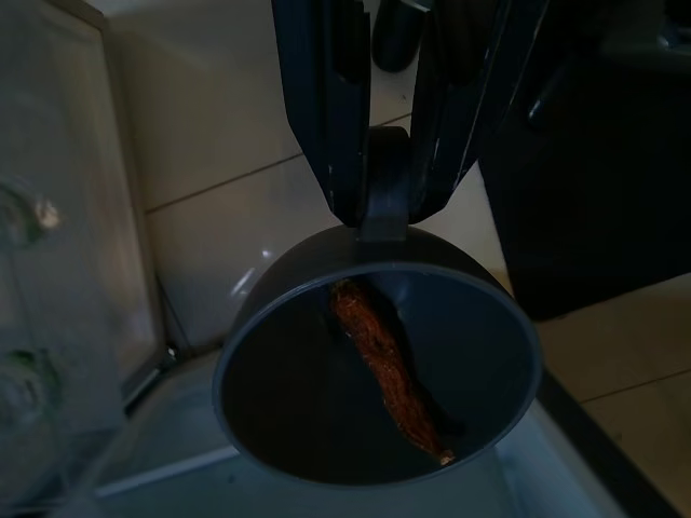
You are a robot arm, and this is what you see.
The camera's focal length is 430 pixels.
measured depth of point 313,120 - 2.8 inches
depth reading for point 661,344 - 32.2 inches
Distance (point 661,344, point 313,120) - 38.7 inches
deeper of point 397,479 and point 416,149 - Point 397,479
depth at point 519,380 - 5.5 inches
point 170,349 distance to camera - 30.8 inches
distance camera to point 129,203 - 27.0 inches
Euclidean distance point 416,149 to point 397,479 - 5.2 inches
